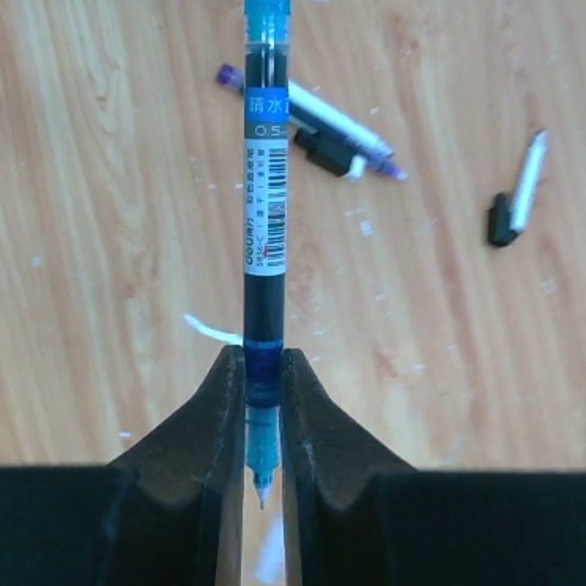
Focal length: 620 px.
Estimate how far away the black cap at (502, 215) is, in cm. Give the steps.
Physical size ≈ 3.5 cm
Edge pixels: (502, 192), (502, 246)
Size in pixels = 246 - 192 = 54 px
Depth = focal length × physical size / size in pixels = 620 × 3.5 / 54 = 40.2 cm
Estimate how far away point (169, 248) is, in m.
0.281
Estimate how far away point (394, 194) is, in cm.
35.1
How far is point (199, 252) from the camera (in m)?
0.288
